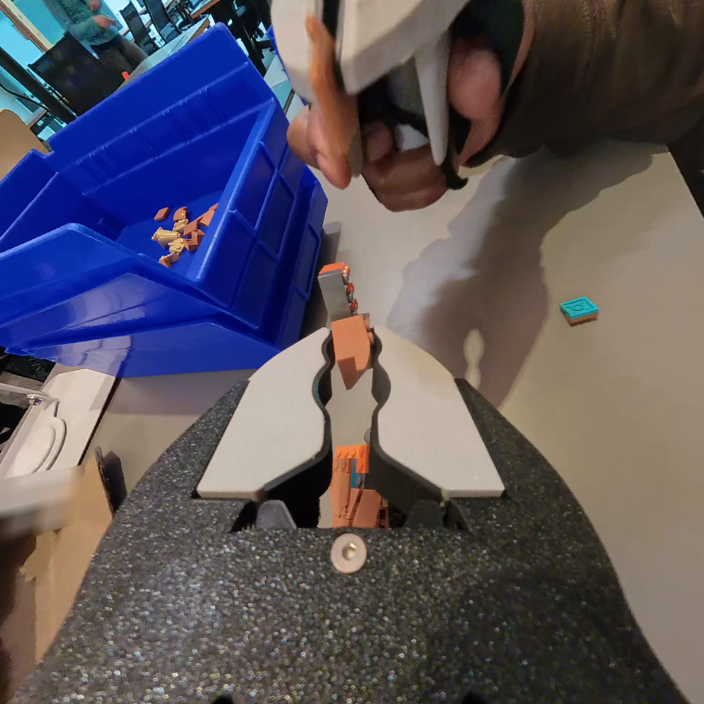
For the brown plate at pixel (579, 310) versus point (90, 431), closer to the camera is the brown plate at pixel (579, 310).
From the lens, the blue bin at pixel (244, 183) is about 0.207 meters away.
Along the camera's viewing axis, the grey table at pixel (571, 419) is 0.179 meters out.
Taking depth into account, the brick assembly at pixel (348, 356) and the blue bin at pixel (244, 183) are 0.172 meters apart.
